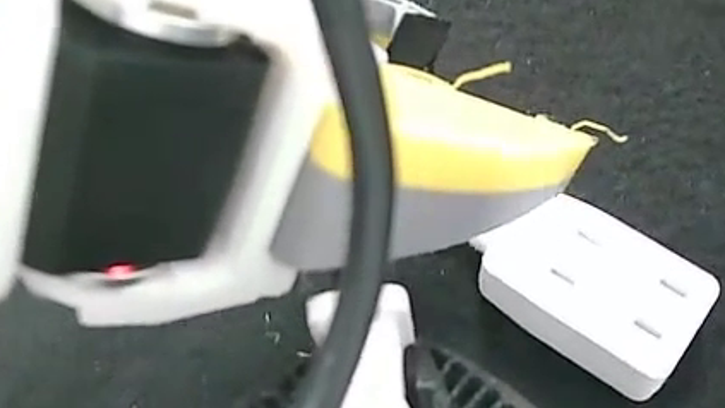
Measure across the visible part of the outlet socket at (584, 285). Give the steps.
True size ~ 3.3 cm
Edge pixels: (547, 344), (624, 223)
Size in pixels = sqrt((624 - 547)**2 + (344 - 223)**2) = 143 px
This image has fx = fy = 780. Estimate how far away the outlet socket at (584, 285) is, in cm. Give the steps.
Depth = focal length * true size / size in pixels = 780 * 3.3 / 143 = 18.0 cm
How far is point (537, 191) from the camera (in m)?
0.12
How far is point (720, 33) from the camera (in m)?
0.23
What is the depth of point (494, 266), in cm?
17.5
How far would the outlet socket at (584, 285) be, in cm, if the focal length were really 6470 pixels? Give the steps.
Depth = focal length * true size / size in pixels = 6470 * 3.3 / 143 = 149.3 cm
